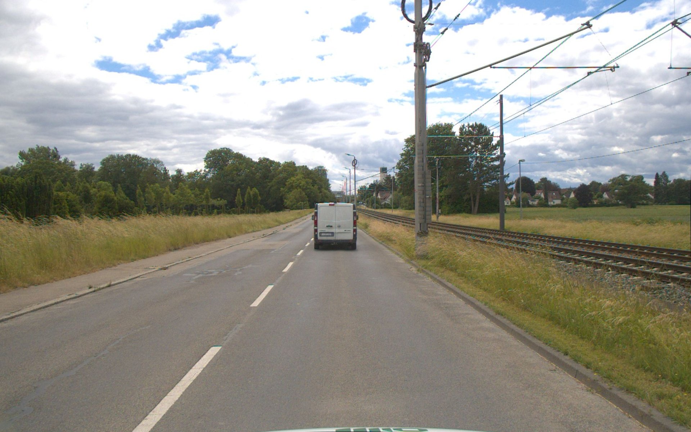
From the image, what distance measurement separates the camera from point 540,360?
20.5 ft

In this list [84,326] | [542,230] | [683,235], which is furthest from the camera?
[542,230]

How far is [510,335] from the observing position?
297 inches

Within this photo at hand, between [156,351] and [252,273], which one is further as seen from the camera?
[252,273]

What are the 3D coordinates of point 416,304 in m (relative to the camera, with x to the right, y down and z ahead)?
(1.15, 1.54, 10.30)

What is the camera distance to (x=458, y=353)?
660 cm

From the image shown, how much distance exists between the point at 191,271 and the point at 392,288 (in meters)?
7.17

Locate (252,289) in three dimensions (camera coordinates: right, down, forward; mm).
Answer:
(-2116, 1566, 12405)

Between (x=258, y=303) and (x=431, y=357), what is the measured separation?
181 inches

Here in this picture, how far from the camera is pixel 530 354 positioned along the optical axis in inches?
255

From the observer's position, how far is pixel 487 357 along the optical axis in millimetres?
6453

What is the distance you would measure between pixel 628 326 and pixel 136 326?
6400 mm

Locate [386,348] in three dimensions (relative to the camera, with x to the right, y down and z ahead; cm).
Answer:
(41, 152, 682)

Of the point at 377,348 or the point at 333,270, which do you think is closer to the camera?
the point at 377,348

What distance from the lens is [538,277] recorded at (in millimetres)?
9551

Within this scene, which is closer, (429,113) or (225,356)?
(225,356)

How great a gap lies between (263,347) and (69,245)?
1111 cm

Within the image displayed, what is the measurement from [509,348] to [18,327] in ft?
22.6

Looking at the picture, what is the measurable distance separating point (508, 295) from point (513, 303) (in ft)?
1.25

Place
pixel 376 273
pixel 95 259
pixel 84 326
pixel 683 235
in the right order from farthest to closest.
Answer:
1. pixel 683 235
2. pixel 95 259
3. pixel 376 273
4. pixel 84 326

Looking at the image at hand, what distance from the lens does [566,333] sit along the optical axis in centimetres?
695

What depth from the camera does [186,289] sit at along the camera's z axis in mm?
12521

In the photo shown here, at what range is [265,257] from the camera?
71.7 feet
